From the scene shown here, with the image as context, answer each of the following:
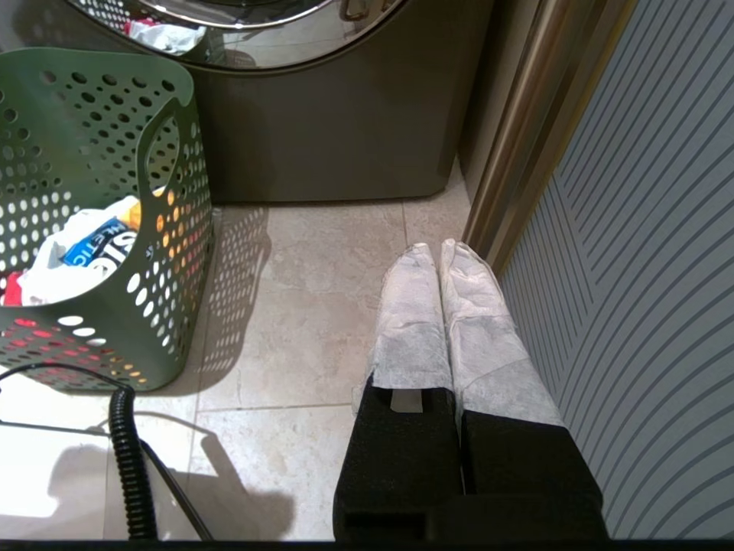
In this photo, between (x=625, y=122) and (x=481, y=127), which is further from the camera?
(x=481, y=127)

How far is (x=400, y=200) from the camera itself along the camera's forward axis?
0.975 metres

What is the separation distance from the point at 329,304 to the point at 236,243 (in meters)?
0.206

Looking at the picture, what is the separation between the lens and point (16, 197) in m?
0.710

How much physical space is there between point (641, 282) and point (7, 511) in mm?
529

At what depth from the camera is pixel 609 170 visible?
327 millimetres

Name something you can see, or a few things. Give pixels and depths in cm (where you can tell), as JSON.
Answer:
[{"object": "coiled black cable", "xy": [126, 459]}, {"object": "basket", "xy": [56, 152], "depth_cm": 77.1}]

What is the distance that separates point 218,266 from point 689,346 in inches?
29.49

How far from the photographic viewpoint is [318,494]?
68.7 cm

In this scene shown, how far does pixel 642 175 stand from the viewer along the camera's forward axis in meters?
0.291

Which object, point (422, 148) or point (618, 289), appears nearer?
point (618, 289)

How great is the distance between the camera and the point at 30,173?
0.735 meters

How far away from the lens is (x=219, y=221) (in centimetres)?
91.7

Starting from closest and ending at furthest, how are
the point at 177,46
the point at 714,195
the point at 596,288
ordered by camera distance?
the point at 714,195, the point at 596,288, the point at 177,46

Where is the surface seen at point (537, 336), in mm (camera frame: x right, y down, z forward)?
(161, 57, 457)

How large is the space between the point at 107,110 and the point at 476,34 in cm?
55.1

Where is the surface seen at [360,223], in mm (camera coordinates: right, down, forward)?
(-11, -101, 941)

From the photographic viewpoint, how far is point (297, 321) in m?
0.822
